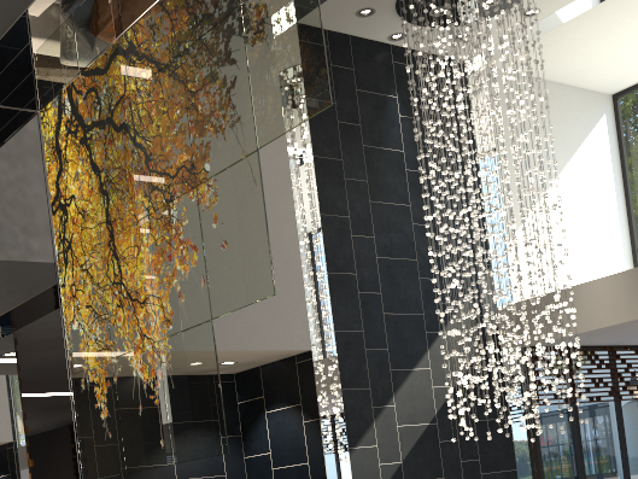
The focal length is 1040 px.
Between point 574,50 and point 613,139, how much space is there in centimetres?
177

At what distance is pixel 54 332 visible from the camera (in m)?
3.39

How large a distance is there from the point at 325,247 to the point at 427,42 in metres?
2.12

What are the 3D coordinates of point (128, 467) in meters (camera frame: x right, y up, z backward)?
(-0.92, -1.08, -4.90)

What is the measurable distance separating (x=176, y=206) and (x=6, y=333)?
4.84 feet

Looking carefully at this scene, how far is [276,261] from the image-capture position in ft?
31.8

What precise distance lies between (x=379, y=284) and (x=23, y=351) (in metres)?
7.29

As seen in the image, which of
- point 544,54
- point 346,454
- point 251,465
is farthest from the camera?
point 544,54

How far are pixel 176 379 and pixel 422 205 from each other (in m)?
6.77

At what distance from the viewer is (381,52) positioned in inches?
443

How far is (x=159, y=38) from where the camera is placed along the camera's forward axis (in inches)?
189

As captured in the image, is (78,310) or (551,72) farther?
(551,72)

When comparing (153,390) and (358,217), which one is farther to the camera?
(358,217)

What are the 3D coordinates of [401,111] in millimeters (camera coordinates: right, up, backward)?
(829, 1252, -11228)

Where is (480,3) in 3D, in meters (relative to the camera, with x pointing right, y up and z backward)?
(1.40, 1.99, -9.86)

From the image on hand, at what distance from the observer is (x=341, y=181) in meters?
10.5

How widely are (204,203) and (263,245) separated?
46 centimetres

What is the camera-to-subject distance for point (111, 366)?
5.07m

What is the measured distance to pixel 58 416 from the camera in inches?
130

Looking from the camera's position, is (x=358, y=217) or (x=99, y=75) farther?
(x=358, y=217)

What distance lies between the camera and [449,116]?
10.6 meters

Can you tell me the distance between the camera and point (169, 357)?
465 cm

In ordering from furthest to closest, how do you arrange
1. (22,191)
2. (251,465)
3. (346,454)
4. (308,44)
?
(251,465), (346,454), (308,44), (22,191)
